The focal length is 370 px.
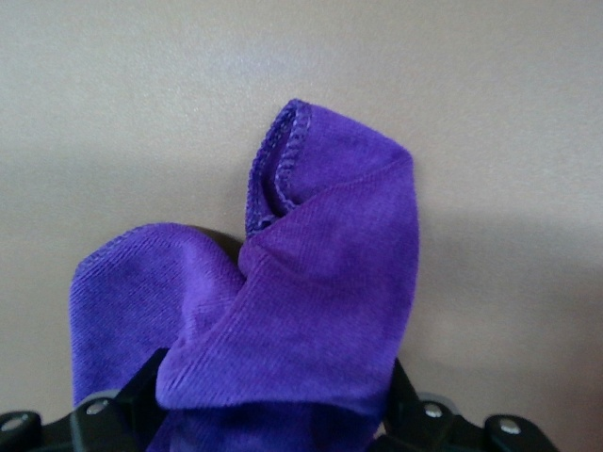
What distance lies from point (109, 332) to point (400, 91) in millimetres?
150

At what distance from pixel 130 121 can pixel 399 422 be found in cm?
14.9

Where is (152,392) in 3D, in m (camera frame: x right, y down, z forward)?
(-0.053, 0.057, 0.126)

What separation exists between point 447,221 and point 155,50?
0.433 ft

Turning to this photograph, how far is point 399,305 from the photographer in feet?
0.408

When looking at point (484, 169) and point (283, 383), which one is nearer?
point (283, 383)

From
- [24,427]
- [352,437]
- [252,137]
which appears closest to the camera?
[24,427]

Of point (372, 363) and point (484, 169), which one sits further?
point (484, 169)

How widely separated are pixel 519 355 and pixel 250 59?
0.158 m

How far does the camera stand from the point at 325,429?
121 mm

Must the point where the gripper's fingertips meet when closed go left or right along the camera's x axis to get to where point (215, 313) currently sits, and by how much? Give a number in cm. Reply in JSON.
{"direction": "left", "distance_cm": 1.7}

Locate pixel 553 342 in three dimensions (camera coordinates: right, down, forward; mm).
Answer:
(98, 45, 142)

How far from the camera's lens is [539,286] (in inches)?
5.50

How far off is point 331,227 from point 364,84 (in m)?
0.057

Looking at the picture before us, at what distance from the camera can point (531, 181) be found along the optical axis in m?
0.134

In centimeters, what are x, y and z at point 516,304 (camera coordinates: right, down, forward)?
(8.3, 3.0, 14.2)

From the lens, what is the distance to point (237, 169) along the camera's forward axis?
14.6 centimetres

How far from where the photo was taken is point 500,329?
0.144m

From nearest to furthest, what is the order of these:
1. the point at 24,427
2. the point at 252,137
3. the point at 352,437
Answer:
the point at 24,427
the point at 352,437
the point at 252,137

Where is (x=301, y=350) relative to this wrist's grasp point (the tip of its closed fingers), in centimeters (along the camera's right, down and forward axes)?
(1.0, -2.4, -5.8)

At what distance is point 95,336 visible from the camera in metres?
0.150

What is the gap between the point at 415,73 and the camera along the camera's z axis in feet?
0.437

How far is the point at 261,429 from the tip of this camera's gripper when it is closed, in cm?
4.9

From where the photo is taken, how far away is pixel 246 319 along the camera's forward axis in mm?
104

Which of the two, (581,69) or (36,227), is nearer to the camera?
(581,69)

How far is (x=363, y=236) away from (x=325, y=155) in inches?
1.25

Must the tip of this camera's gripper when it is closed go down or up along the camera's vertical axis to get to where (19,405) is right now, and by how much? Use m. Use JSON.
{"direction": "down", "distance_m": 0.026}
